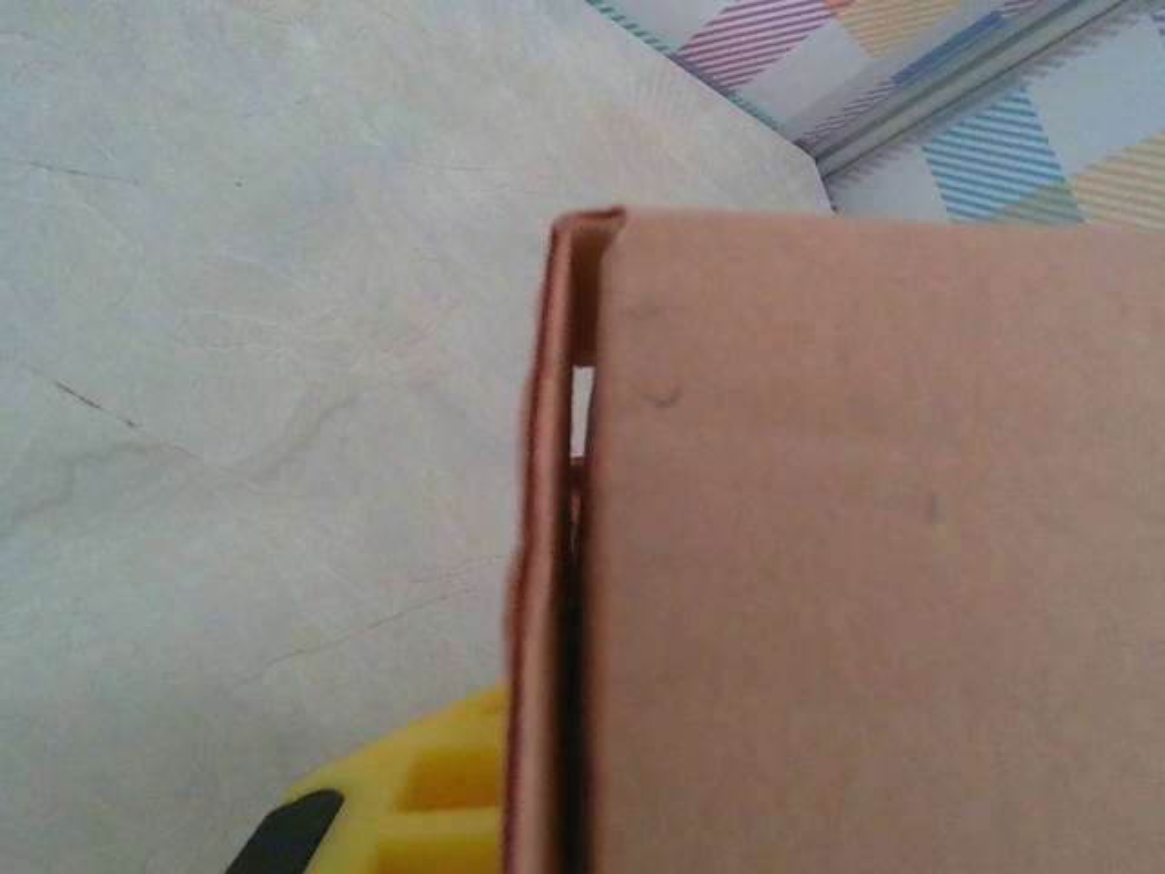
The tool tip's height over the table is 0.104 m.
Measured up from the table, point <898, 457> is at 0.156 m.
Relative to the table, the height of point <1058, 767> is 0.159 m.
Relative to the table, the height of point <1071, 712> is 0.161 m.
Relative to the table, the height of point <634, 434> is 0.141 m.
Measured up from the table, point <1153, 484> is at 0.169 m.
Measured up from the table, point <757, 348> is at 0.150 m.
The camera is 0.173 m above the table.
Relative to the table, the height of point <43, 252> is 0.000 m.
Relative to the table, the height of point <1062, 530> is 0.164 m.
